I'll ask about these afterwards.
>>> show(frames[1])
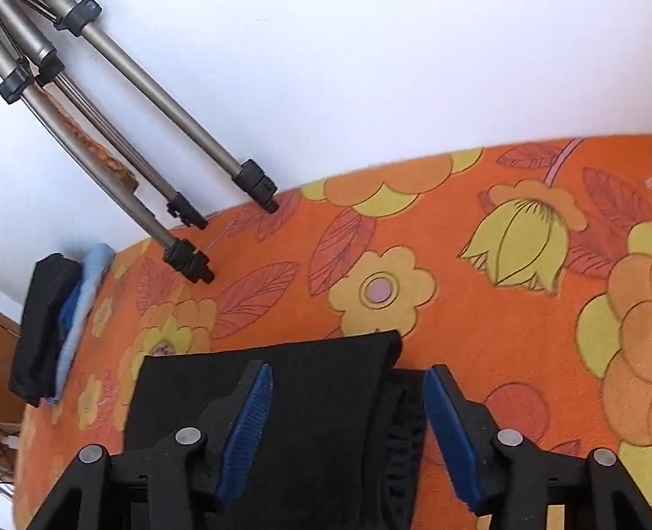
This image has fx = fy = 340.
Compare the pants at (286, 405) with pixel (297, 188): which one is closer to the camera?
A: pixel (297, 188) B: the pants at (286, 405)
B
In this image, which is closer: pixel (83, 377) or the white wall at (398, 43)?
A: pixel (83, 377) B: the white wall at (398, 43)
B
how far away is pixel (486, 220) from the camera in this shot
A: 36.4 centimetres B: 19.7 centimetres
B
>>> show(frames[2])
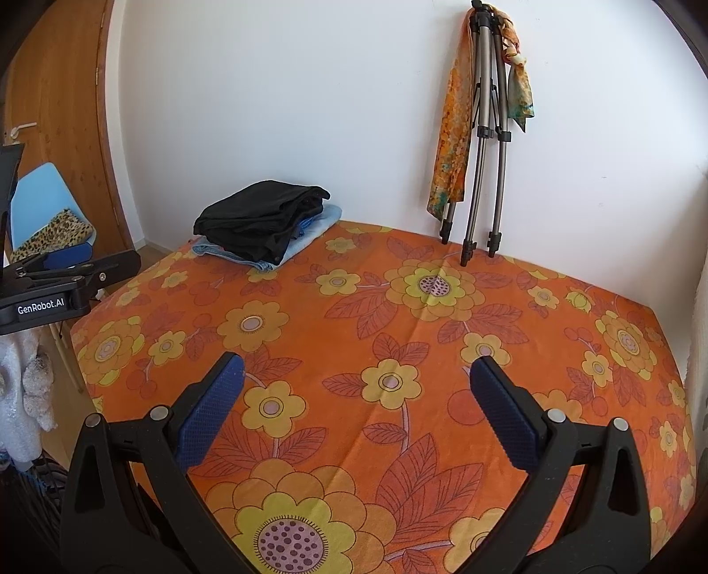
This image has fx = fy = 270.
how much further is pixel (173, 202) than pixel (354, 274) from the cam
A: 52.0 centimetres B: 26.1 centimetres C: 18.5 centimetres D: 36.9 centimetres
A
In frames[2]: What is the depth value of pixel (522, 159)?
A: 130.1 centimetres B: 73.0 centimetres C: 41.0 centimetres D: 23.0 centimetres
C
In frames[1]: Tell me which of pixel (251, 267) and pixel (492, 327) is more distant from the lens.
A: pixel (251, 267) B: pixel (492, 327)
A
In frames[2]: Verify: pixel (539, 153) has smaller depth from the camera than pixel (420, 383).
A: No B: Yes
A
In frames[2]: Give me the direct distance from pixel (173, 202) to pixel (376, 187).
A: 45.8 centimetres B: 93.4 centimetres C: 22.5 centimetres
B
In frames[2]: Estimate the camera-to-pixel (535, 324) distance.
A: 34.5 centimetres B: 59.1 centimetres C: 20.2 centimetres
A
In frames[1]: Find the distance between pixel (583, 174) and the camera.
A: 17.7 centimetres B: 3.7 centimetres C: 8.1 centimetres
A
